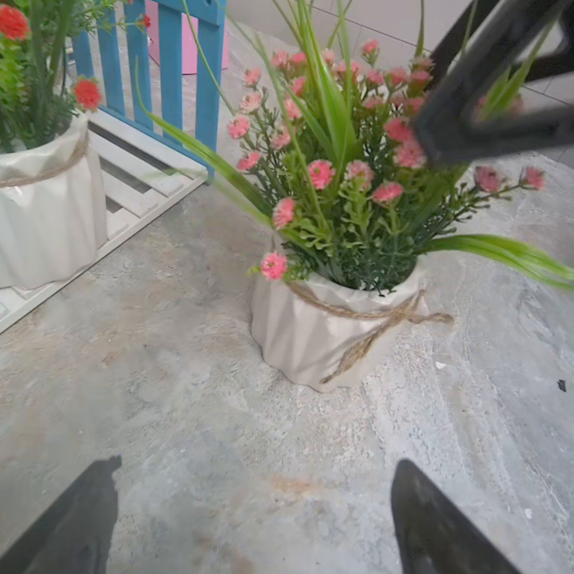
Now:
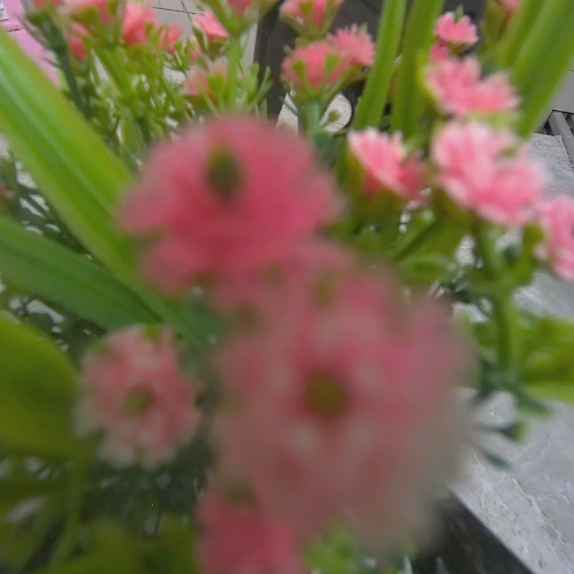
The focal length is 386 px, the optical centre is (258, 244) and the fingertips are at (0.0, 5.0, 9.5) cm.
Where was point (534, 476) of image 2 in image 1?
[500, 378]
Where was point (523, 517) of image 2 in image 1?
[484, 392]
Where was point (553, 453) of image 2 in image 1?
[519, 373]
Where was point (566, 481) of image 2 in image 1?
[521, 387]
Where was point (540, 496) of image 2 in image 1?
[500, 387]
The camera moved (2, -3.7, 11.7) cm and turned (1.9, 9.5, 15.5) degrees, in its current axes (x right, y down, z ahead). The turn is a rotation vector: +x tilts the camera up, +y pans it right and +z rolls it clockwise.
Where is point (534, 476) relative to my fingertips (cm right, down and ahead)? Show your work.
Match in image 1: (500, 378)
Lens distortion: small
Corrected for the turn = (500, 378) rotated by (-1.9, -9.5, -15.5) degrees = (446, 324)
Shift in y = 324 - 476 = -152 px
Pixels from centre = 324 - 244 = 80 px
Depth = (focal length * move down - pixels from centre * move ahead) / shift = (386 * (-3.7) - 80 * 11.7) / (-152) = (-1428.2 - 936) / (-152) = -2364.2 / (-152) = 15.6 cm
Right of the camera ≈ 11.2 cm
Down from the camera ≈ 8.8 cm
From the fingertips = (right, down, depth) - fingertips = (11.2, 8.8, 15.6) - (0.0, 5.0, 9.5) = (11.2, 3.8, 6.1) cm
Between the fingers? no
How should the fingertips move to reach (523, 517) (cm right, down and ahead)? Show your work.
Match in image 1: (484, 392)
Lens distortion: small
Corrected for the turn = (484, 392) rotated by (-1.9, -9.5, -15.5) degrees = (437, 341)
Shift in y = 341 - 517 = -176 px
Pixels from centre = 341 - 244 = 97 px
Depth = (focal length * move down - pixels from centre * move ahead) / shift = (386 * (-3.7) - 97 * 11.7) / (-176) = (-1428.2 - 1134.9) / (-176) = -2563.1 / (-176) = 14.6 cm
Right of the camera ≈ 10.1 cm
Down from the camera ≈ 9.7 cm
From the fingertips = (right, down, depth) - fingertips = (10.1, 9.7, 14.6) - (0.0, 5.0, 9.5) = (10.1, 4.7, 5.1) cm
Between the fingers? no
